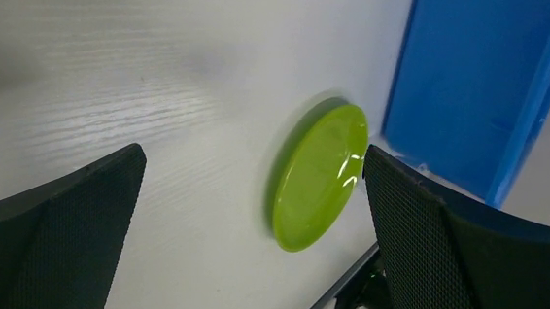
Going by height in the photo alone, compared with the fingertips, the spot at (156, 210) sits lower.
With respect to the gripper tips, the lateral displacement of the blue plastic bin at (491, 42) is 218 millimetres to the right.
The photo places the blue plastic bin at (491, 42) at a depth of 362 millimetres.
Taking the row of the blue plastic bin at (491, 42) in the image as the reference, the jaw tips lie below it.
